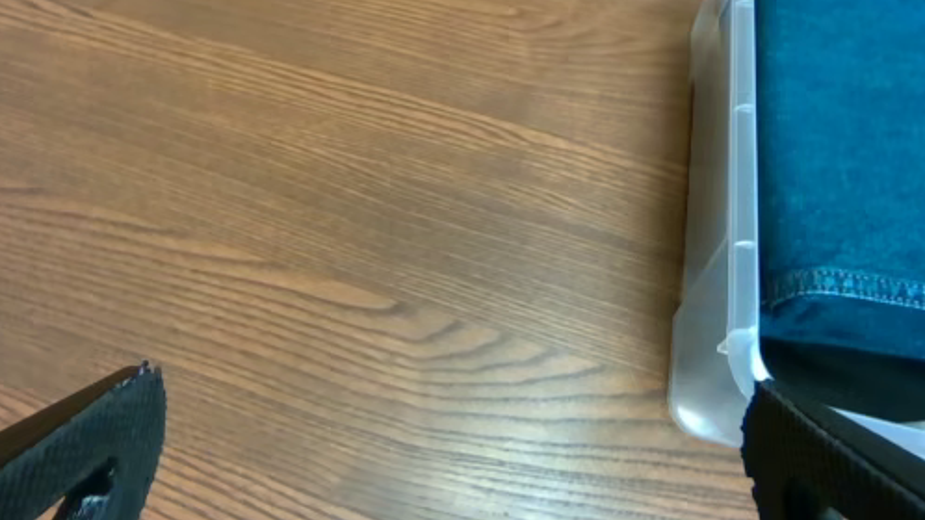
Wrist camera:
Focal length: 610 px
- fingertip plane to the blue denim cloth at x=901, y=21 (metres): 0.297
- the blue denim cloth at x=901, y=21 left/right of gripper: right
